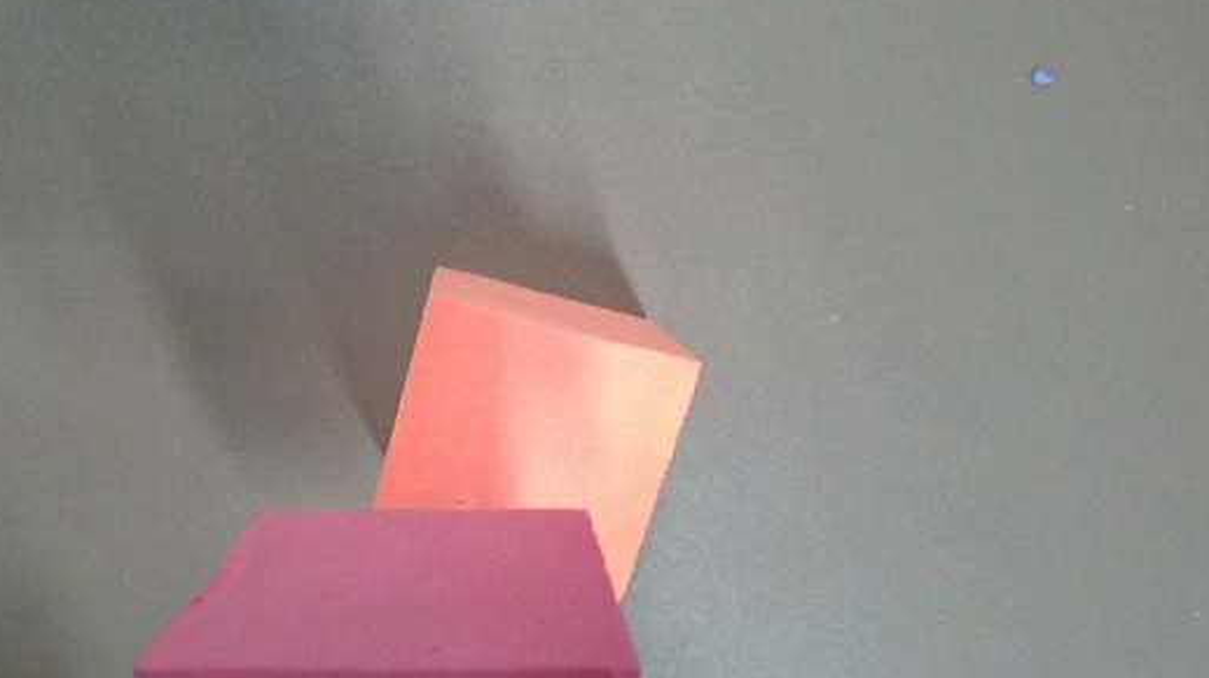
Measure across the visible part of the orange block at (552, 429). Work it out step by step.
Actual size ≈ 6.0 cm
Opposite edges: (408, 381), (665, 468)
Size in the image = sqrt((665 - 408)^2 + (468 - 381)^2) = 271 px
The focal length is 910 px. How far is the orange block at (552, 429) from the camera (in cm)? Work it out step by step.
Distance from the camera = focal length * actual size / size in the image = 910 * 6.0 / 271 = 20.1 cm
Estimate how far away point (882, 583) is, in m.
0.28
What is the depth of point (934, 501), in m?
0.27
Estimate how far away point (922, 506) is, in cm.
27.1
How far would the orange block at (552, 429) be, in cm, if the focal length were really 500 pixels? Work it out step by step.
Distance from the camera = focal length * actual size / size in the image = 500 * 6.0 / 271 = 11.1 cm
